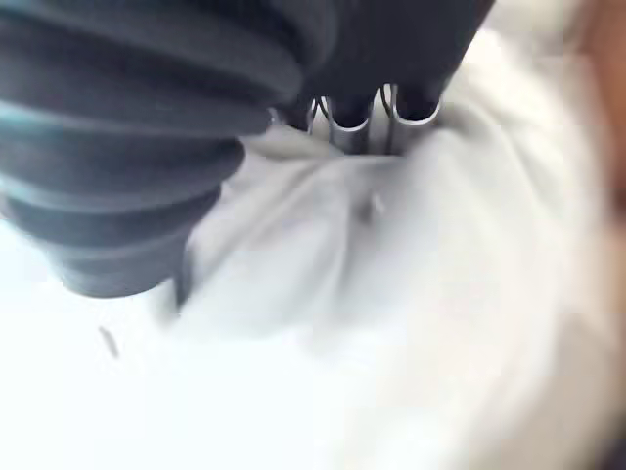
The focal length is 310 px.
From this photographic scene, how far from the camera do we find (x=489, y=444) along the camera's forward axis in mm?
128

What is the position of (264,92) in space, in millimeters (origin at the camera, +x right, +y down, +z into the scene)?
(-7, -34, 67)

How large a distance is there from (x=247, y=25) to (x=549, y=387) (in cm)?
18.8

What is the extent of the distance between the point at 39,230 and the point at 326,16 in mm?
89

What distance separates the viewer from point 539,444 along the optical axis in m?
0.168

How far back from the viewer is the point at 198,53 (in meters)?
0.061

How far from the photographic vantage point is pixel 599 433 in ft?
0.558

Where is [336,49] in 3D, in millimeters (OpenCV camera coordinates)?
(10, -50, 78)

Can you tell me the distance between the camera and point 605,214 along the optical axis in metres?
0.184

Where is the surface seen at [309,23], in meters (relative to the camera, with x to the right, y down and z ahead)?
(0.003, -0.059, 0.081)

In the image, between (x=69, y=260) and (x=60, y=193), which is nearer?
(x=60, y=193)

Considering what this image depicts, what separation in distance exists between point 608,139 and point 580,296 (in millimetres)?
105

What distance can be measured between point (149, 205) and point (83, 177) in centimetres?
1.4

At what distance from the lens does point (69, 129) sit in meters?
0.062

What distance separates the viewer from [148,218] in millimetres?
79

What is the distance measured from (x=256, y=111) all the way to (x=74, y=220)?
4.9cm

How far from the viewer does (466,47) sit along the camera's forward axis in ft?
0.292

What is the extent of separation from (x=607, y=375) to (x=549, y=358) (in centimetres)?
7.2

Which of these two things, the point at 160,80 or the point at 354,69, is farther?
the point at 354,69

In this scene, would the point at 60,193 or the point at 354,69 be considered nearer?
the point at 60,193

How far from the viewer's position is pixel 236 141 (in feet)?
0.256
